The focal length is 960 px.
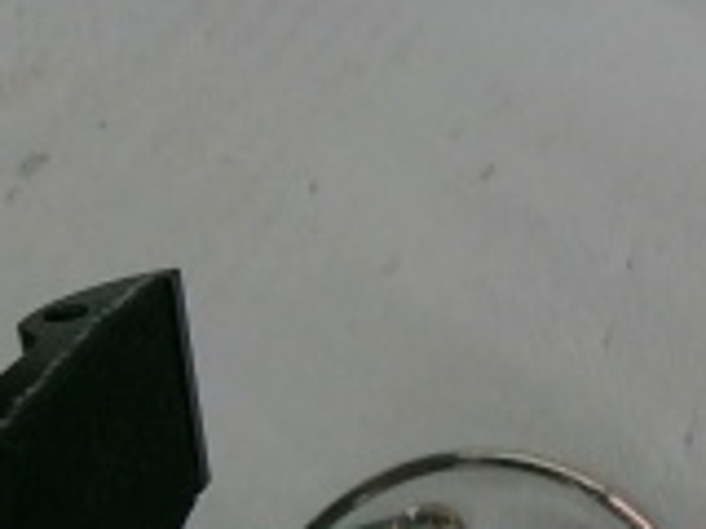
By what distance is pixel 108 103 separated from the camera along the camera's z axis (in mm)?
281

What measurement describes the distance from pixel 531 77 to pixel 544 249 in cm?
4.9

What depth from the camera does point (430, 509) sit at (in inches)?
7.87

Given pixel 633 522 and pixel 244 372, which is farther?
pixel 244 372

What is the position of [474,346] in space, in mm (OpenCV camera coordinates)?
(28, 18, 213)

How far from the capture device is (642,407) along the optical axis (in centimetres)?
19.4

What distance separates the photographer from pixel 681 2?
9.18 inches

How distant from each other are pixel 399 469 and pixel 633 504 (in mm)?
50

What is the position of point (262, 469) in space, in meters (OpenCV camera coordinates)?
(-0.019, 0.045, 0.218)

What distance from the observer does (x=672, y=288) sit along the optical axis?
0.202 metres

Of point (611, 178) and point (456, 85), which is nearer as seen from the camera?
point (611, 178)

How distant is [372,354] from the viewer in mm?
221

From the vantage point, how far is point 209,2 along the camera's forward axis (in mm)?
286

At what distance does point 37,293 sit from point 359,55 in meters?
0.101

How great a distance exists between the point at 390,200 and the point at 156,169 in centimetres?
6.7

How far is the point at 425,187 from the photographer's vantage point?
0.771 feet

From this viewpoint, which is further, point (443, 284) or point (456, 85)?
point (456, 85)
